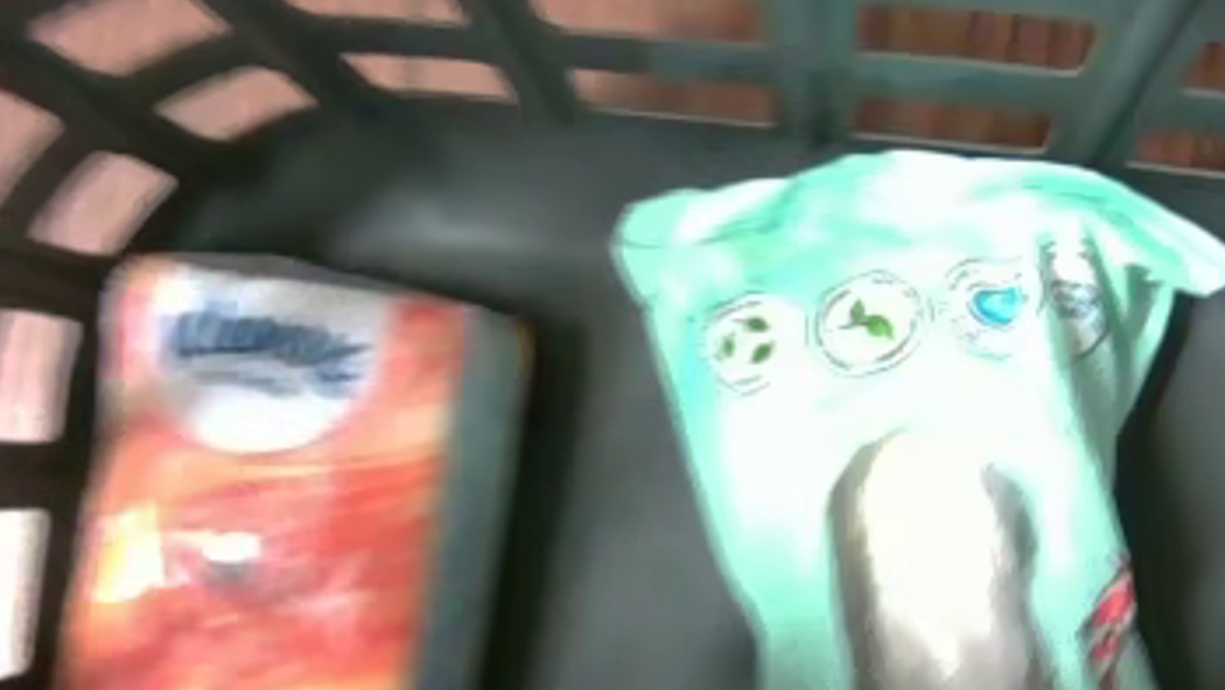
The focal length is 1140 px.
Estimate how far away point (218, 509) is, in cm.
15.2
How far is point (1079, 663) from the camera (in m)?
0.13
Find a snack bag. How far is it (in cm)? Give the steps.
Position in the image: (309, 394)
Endpoints: (88, 508), (490, 570)
Apparent span = √((490 - 88)² + (570 - 508)²) = 407 px
Physical span ≈ 5.6 cm
Distance = focal length × physical span / apparent span = 1140 × 5.6 / 407 = 15.7 cm
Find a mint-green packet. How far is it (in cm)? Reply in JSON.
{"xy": [908, 302], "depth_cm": 14.0}
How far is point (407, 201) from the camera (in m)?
0.18
